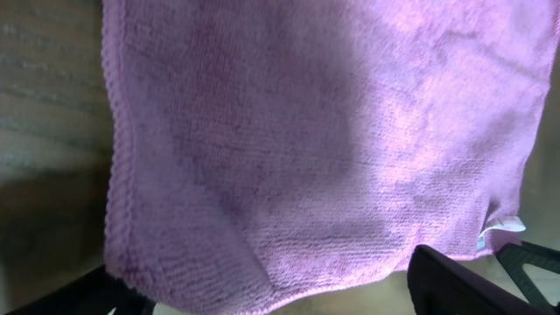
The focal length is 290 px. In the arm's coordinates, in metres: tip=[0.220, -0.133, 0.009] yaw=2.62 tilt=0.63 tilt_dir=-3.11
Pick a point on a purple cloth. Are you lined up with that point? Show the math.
Purple cloth: pixel (327, 118)
Going straight down, the gripper lands at: (251, 236)
Offset right in the image: about 0.036 m
Offset up in the image: about 0.047 m
Image right, in the arm's axes = (cos(yaw), sin(yaw)) = (cos(2.62), sin(2.62)) = (-0.867, 0.498)
Image up, in the arm's axes = (-sin(yaw), cos(yaw)) = (-0.498, -0.867)
Move = offset right * image right + offset up * image up = 0.036 * (-0.867, 0.498) + 0.047 * (-0.498, -0.867) = (-0.055, -0.023) m
New position = tip + move = (0.220, -0.133) + (-0.055, -0.023) = (0.165, -0.156) m
Length of the move = sqrt((-0.055)^2 + (-0.023)^2) = 0.060 m
Lined up (within 0.02 m)? 0.060 >= 0.02, so no
